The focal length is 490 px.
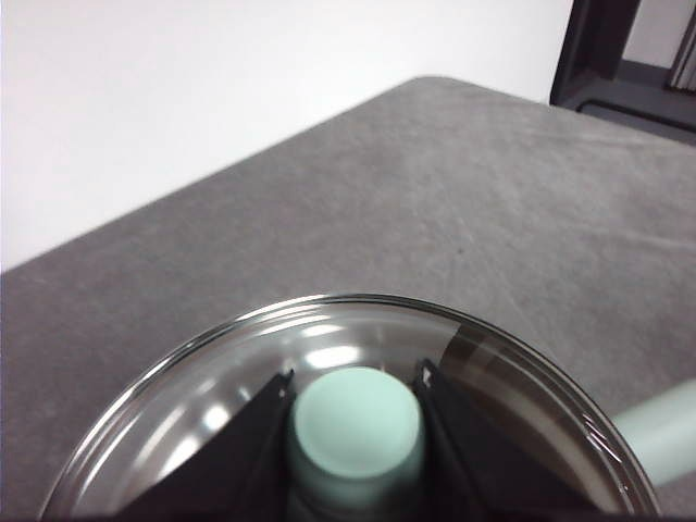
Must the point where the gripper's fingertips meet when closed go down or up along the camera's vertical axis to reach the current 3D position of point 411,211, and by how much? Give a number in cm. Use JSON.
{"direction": "up", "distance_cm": 8.2}

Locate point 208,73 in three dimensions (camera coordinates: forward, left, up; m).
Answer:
(0.512, 0.153, 0.194)

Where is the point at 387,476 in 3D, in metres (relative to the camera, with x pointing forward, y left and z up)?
(0.093, -0.006, -0.040)

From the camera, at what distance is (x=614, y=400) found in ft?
1.121

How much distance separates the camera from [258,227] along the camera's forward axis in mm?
490

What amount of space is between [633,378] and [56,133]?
1.625 ft

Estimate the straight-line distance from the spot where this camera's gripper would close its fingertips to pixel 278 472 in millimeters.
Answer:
34

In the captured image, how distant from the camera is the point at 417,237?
48.1 centimetres

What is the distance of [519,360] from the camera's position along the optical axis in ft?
0.574

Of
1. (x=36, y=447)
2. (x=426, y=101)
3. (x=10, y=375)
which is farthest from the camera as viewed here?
(x=426, y=101)

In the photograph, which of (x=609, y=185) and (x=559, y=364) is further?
(x=609, y=185)

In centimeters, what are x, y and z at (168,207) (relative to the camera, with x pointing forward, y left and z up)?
(51.7, 19.6, 5.7)

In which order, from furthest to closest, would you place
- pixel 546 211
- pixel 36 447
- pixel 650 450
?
pixel 546 211 → pixel 36 447 → pixel 650 450

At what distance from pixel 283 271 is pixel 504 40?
78.7 centimetres

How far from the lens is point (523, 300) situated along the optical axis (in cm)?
41.6

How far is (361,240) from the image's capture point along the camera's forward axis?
1.561 ft

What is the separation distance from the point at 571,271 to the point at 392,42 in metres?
0.451

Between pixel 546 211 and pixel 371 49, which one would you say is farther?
pixel 371 49

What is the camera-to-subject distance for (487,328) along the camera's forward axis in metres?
0.181

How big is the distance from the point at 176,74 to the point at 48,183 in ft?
0.514

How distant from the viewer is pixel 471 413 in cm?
9.3

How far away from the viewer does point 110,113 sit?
449mm

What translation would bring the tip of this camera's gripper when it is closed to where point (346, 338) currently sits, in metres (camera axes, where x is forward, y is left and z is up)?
(0.068, 0.005, 0.000)

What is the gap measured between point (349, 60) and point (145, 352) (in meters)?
0.475

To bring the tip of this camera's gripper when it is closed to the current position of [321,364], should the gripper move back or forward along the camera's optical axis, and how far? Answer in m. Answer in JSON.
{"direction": "forward", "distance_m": 0.062}

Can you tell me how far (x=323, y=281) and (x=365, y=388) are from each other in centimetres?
32.7

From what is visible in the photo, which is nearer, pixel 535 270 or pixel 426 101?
pixel 535 270
